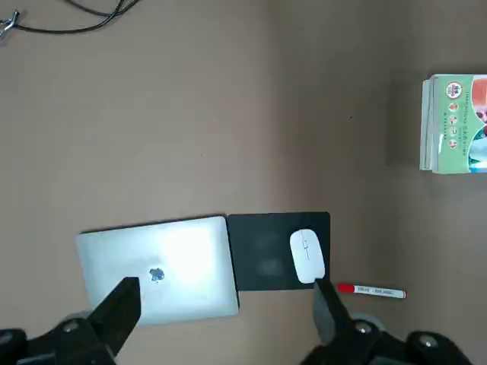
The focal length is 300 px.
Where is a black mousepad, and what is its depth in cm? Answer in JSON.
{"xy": [259, 236], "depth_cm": 59.8}
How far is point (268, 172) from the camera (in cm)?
58.6
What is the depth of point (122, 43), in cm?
55.6
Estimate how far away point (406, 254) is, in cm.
60.6
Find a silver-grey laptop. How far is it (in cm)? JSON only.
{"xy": [179, 260], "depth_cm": 59.6}
